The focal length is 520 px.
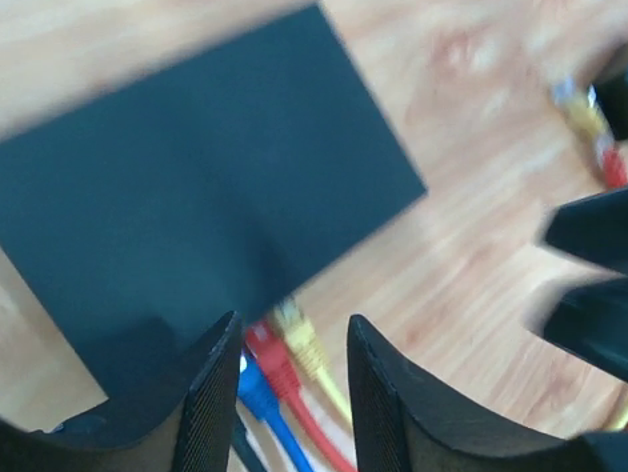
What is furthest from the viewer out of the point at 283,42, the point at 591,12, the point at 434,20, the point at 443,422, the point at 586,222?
the point at 591,12

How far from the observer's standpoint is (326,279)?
235 mm

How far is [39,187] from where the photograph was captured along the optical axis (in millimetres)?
166

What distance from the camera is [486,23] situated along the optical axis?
0.31 meters

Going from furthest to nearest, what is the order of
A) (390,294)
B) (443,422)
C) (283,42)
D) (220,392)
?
(390,294), (283,42), (220,392), (443,422)

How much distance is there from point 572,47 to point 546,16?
0.089 feet

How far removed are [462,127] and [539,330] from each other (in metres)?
0.20

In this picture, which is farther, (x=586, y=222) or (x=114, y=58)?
(x=114, y=58)

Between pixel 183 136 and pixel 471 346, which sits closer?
pixel 183 136

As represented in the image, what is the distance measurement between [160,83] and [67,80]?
4.1 centimetres

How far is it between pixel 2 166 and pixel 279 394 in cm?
12.5

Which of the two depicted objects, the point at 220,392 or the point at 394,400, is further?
the point at 220,392

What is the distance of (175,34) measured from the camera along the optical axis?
0.22 meters

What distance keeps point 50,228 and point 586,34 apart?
13.73 inches

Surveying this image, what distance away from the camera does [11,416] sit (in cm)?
17.2

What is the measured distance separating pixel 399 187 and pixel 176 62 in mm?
104

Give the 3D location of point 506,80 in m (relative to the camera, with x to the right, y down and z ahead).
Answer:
(0.112, -0.090, 0.310)

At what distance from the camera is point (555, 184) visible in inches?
12.34

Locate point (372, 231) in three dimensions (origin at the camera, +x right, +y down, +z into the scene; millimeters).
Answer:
(24, -2, 219)

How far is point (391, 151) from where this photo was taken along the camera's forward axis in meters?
0.23

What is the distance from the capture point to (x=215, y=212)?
19.1 centimetres

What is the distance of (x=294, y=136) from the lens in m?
0.21

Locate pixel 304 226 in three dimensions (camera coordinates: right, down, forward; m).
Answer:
(-0.004, -0.004, 0.206)
